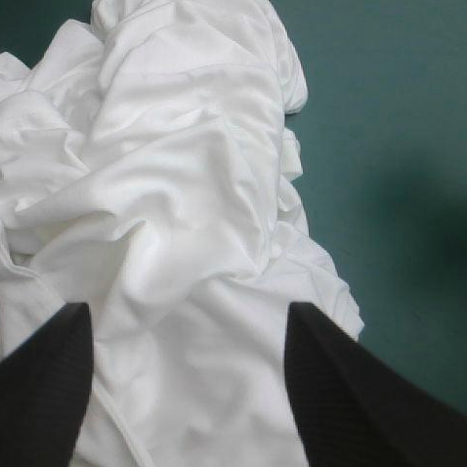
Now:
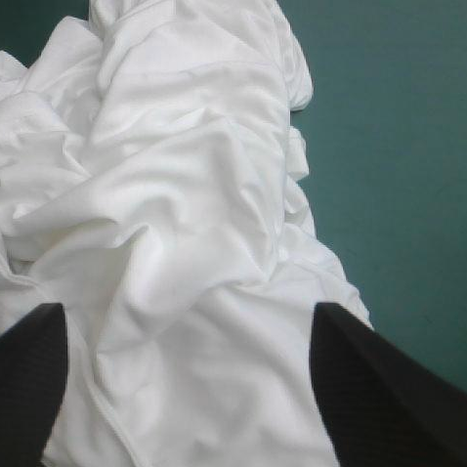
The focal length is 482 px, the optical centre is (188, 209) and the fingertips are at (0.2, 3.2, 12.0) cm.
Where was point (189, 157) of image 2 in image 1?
[186, 154]
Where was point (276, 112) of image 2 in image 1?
[271, 114]
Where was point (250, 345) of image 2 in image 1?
[242, 335]
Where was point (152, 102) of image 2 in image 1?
[151, 101]
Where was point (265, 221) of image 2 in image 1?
[258, 216]
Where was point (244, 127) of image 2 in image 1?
[239, 127]
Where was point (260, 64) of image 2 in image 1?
[256, 67]
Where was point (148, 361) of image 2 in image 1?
[144, 351]
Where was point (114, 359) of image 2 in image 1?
[111, 348]
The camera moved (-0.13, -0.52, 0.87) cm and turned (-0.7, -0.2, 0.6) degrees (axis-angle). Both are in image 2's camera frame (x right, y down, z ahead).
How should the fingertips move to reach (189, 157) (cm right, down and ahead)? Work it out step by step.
Same point in image 1: (186, 154)
Lens distortion: small
With the camera's turn undone = (186, 154) rotated by (0.7, 0.2, -0.6) degrees = (187, 148)
Parallax in y = 148 - 157 = -9 px, too small to triangulate
Estimated depth ~ 22.5 cm
Right of the camera = (x - centre x) * depth / focal length = (189 - 188) * 22.5 / 482 = 0.0 cm
Down from the camera = (y - centre y) * depth / focal length = (157 - 209) * 22.5 / 482 = -2.4 cm
From the fingertips = (right, down, depth) - fingertips = (0.0, -2.4, 22.5) - (0.2, 3.2, 12.0) = (-0.2, -5.6, 10.5) cm
Would the fingertips close on that exact spot? no
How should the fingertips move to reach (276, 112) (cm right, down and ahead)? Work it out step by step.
Same point in image 1: (271, 114)
Lens distortion: small
With the camera's turn undone = (271, 114) rotated by (0.7, 0.2, -0.6) degrees = (272, 107)
Parallax in y = 107 - 112 = -5 px, too small to triangulate
Estimated depth ~ 24.4 cm
Right of the camera = (x - centre x) * depth / focal length = (276 - 188) * 24.4 / 482 = 4.5 cm
Down from the camera = (y - centre y) * depth / focal length = (112 - 209) * 24.4 / 482 = -4.9 cm
From the fingertips = (right, down, depth) - fingertips = (4.5, -4.9, 24.4) - (0.2, 3.2, 12.0) = (4.3, -8.1, 12.4) cm
Would the fingertips close on that exact spot? no
